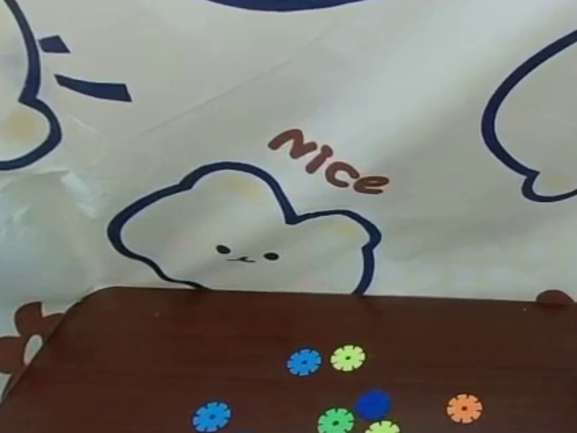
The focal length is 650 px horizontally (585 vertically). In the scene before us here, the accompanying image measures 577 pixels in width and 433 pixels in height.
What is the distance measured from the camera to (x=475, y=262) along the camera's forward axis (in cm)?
67.2

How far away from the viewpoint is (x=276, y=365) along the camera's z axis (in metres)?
0.674

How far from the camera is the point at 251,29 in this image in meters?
0.477

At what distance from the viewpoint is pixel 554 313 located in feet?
2.152

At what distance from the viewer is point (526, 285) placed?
664 millimetres

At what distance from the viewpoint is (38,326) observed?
75.6 centimetres

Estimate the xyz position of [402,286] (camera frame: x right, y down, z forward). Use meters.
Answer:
(0.120, 0.085, 0.710)

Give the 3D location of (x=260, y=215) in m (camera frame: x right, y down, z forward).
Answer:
(-0.023, 0.000, 0.626)

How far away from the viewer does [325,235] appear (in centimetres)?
65.0

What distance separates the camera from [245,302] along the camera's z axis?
2.456ft

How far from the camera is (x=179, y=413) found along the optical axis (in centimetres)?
65.2
